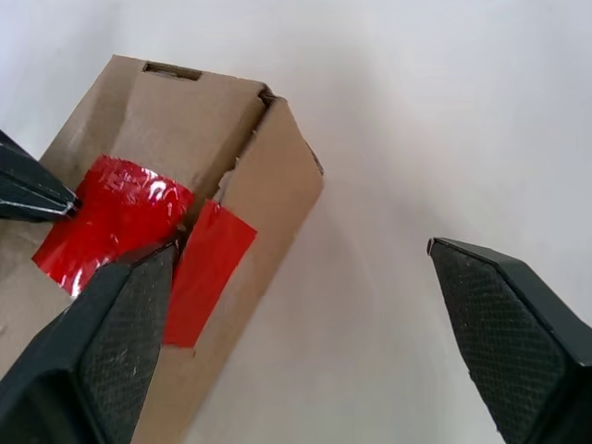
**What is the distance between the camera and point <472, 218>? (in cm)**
13.3

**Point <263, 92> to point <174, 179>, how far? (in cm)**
4.0

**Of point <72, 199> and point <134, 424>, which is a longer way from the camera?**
point <72, 199>

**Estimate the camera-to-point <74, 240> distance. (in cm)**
12.0

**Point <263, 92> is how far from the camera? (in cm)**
12.0

